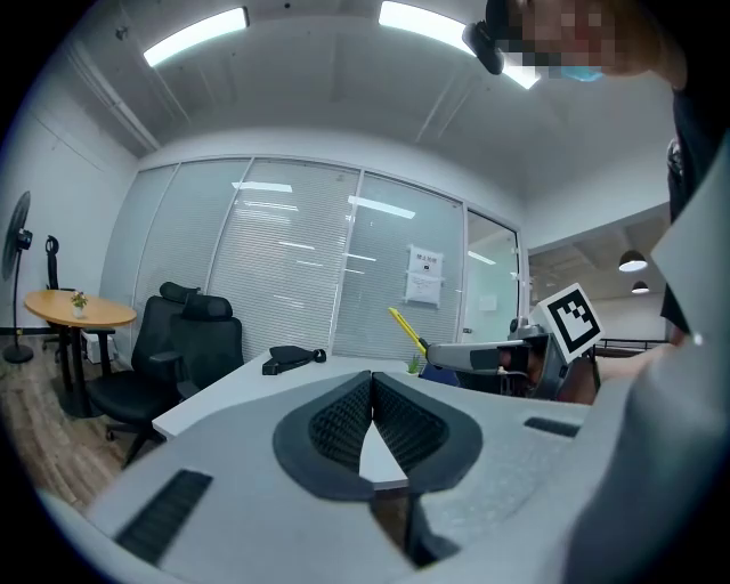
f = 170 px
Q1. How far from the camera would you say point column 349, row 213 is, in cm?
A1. About 134.1 centimetres.

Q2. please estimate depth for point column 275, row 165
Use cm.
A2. 126.8 centimetres.

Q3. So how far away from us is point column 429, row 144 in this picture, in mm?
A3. Approximately 1556 millimetres.

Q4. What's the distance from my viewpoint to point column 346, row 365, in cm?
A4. Estimated at 103.9 centimetres.

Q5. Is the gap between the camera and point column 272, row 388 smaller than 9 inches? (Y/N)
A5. N.

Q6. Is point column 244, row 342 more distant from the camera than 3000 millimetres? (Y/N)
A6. N.

